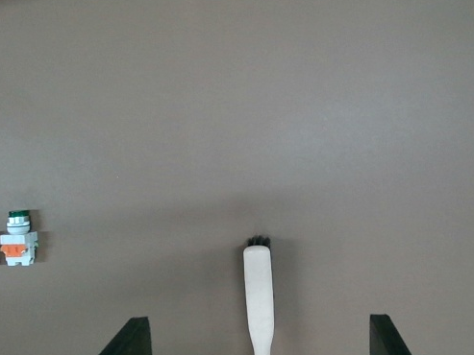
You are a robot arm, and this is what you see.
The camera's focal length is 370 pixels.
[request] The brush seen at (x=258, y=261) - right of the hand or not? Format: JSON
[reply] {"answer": false}
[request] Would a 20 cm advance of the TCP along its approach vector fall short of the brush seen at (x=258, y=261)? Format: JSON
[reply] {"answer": true}
